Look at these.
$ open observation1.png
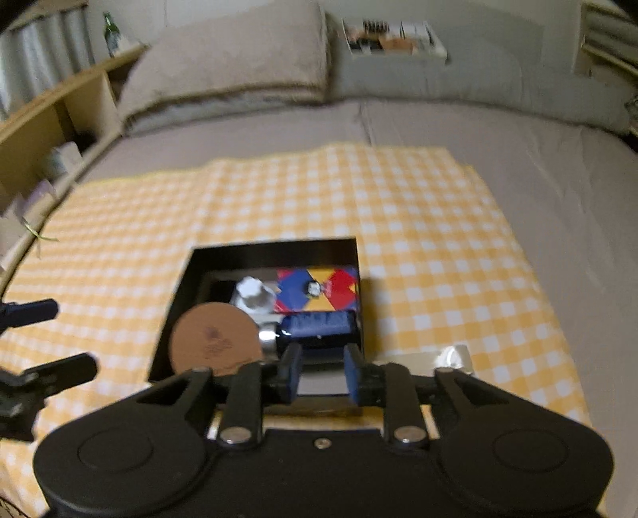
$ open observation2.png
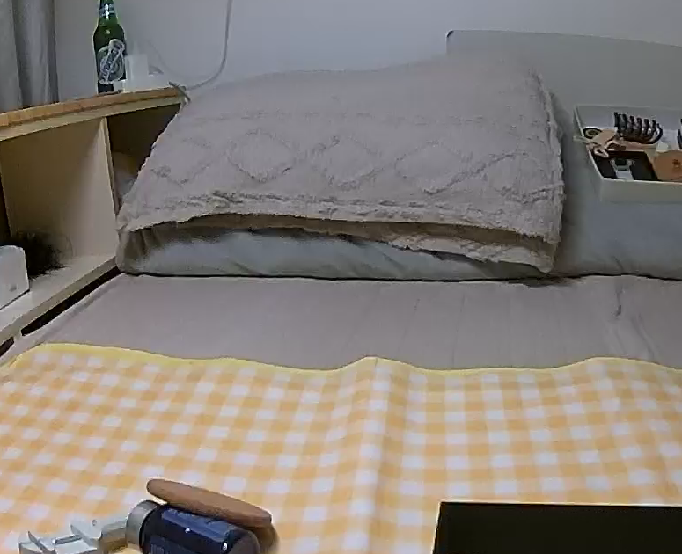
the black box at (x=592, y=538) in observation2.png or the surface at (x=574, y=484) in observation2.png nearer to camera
the black box at (x=592, y=538) in observation2.png

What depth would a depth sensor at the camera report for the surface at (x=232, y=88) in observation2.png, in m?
roughly 1.163 m

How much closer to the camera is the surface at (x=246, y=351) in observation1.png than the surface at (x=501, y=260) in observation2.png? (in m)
0.703 m

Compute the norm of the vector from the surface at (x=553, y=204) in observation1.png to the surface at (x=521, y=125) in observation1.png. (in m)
roughly 0.435 m

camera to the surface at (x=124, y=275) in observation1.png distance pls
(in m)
roughly 0.407 m

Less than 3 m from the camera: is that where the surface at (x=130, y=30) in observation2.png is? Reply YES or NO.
YES

